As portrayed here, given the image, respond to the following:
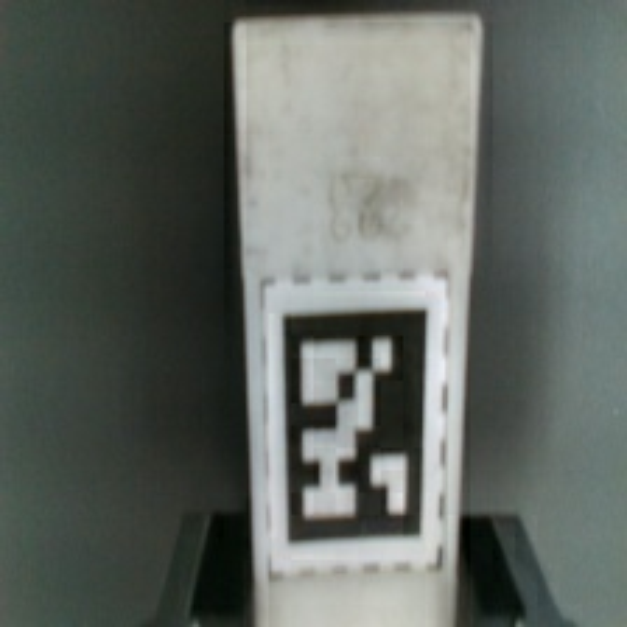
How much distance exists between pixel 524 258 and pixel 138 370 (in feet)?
0.277

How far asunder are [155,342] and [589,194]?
9.4cm

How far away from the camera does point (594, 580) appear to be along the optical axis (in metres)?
0.108

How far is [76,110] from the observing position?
87 millimetres

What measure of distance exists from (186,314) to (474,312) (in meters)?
0.062

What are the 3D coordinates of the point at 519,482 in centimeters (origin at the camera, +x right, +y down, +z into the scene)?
(4.7, 2.3, 10.4)

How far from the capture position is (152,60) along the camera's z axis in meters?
0.086

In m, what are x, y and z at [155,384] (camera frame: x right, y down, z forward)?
(-0.035, 0.009, 0.096)

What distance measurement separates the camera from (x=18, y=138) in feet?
0.286

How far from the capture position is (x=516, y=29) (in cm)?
8.8

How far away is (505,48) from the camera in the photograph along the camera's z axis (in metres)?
0.089

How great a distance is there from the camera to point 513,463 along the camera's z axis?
0.338ft

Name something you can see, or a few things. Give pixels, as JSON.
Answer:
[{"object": "leg", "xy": [356, 281]}]

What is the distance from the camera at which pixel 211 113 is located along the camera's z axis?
0.290ft

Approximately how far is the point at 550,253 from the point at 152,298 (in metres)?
0.085
